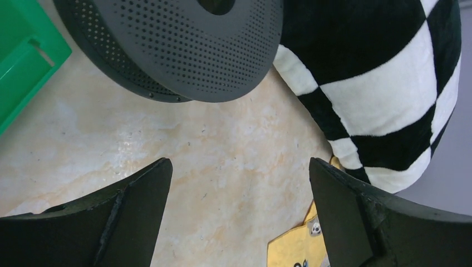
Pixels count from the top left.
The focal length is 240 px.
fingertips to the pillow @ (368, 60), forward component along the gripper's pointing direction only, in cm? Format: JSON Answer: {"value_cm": 17.9}
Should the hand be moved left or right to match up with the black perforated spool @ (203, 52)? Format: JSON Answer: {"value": "left"}
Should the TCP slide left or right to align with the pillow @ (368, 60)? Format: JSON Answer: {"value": "right"}
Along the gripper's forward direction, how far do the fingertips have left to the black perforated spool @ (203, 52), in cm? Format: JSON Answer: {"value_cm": 8.9}
